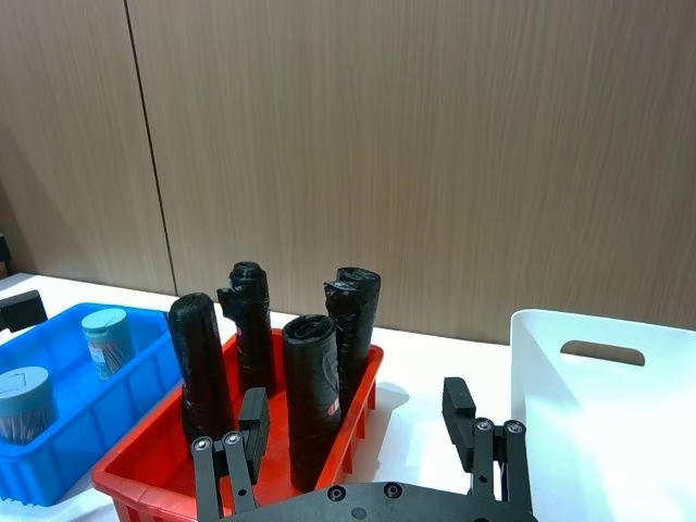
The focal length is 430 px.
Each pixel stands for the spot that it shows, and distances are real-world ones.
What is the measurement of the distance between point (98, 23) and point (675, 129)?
764 mm

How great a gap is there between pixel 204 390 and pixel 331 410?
11.9 cm

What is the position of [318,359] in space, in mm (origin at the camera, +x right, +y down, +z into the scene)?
(-21, 74, 325)

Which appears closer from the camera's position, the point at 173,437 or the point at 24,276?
the point at 173,437

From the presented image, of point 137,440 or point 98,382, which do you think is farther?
point 98,382

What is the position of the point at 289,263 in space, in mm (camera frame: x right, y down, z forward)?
(-88, 3, 672)

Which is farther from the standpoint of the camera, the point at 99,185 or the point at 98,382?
the point at 99,185

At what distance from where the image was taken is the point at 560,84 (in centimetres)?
47.9

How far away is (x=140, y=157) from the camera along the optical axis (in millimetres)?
684

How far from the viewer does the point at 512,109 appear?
503 mm

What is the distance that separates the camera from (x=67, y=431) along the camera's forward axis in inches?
14.71

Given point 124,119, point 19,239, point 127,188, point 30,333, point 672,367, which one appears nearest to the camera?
point 672,367

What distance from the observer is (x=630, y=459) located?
1.361 feet

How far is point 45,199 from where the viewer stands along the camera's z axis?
77.6cm

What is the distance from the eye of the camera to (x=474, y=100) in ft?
1.679

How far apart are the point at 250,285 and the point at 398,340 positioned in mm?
270

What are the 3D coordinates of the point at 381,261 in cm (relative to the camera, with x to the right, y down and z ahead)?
(5.1, 0.0, 62.5)

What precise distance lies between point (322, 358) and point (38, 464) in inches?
10.06

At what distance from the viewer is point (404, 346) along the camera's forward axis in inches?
24.18

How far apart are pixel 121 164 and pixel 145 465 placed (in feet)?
1.688

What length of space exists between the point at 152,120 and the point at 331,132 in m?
0.290

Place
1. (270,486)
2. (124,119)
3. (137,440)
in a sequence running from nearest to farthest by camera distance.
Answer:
(137,440) → (270,486) → (124,119)

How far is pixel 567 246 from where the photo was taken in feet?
1.772
